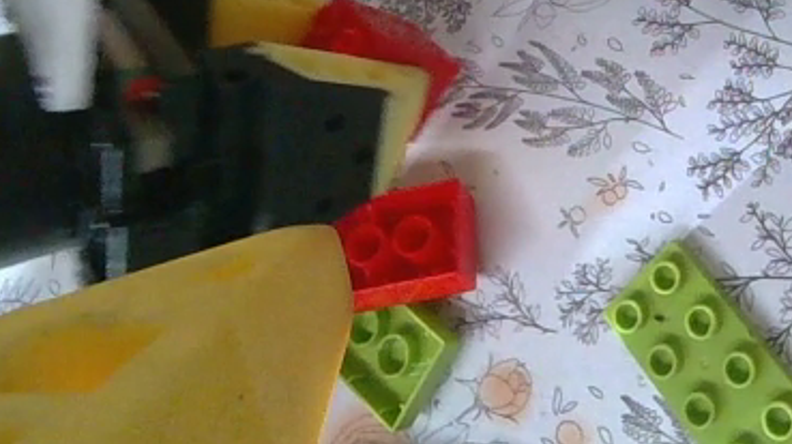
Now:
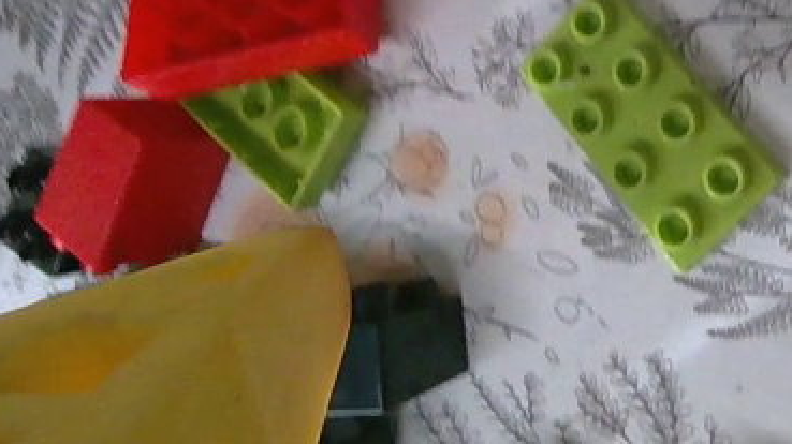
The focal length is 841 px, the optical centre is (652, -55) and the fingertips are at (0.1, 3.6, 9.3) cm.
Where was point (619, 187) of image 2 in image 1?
[689, 424]
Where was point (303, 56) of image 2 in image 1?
[417, 294]
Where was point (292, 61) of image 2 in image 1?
[407, 297]
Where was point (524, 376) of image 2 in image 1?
out of view
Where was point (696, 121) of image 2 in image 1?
[755, 368]
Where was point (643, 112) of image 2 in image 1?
[709, 358]
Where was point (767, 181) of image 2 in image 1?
out of view
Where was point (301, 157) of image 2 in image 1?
[402, 382]
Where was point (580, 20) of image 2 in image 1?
[657, 274]
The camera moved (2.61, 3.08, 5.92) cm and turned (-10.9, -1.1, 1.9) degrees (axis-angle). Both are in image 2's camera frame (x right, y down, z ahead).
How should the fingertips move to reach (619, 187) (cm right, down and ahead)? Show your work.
In image 1: (689, 424)
Lens distortion: small
Corrected for the turn = (689, 424) rotated by (10.9, 1.1, -1.9) degrees = (714, 230)
Disparity in x = 714 - 619 = 95 px
Pixels from centre = 714 - 652 = 62 px
Depth = (focal length * move right - pixels from centre * move ahead) / disparity = (841 * 2.61 - 62 * 5.92) / 95 = (2195.01 - 367.04) / 95 = 1827.97 / 95 = 19.2 cm
Right of the camera = (x - centre x) * depth / focal length = (619 - 652) * 19.2 / 841 = -0.8 cm
Down from the camera = (y - centre y) * depth / focal length = (187 - (-55)) * 19.2 / 841 = 5.5 cm
From the fingertips = (right, down, depth) - fingertips = (-0.8, 5.5, 19.2) - (0.1, 3.6, 9.3) = (-0.9, 1.9, 9.9) cm
Between the fingers? no
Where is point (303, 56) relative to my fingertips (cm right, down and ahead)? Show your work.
In image 1: (417, 294)
Lens distortion: small
Corrected for the turn = (417, 294) rotated by (10.9, 1.1, -1.9) degrees = (456, 124)
Disparity in x = 456 - 303 = 153 px
Pixels from centre = 456 - 652 = -196 px
Depth = (focal length * move right - pixels from centre * move ahead) / disparity = (841 * 2.61 - (-196) * 5.92) / 153 = (2195.01 - (-1160.32)) / 153 = 3355.33 / 153 = 21.9 cm
Right of the camera = (x - centre x) * depth / focal length = (303 - 652) * 21.9 / 841 = -9.1 cm
Down from the camera = (y - centre y) * depth / focal length = (56 - (-55)) * 21.9 / 841 = 2.9 cm
From the fingertips = (right, down, depth) - fingertips = (-9.1, 2.9, 21.9) - (0.1, 3.6, 9.3) = (-9.2, -0.7, 12.6) cm
Between the fingers? no
